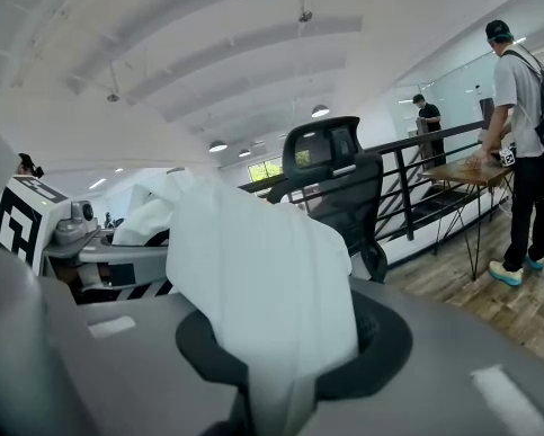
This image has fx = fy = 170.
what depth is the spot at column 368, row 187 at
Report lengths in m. Somewhere near 0.621 meters.
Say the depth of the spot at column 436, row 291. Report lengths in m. Around 0.817 meters.
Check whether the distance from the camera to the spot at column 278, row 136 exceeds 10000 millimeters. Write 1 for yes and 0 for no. 0
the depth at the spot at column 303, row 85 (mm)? I'd say 4169 millimeters.
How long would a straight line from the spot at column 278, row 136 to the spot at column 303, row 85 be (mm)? Roughly 2476 millimeters.
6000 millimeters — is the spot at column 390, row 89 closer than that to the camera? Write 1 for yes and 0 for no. 1
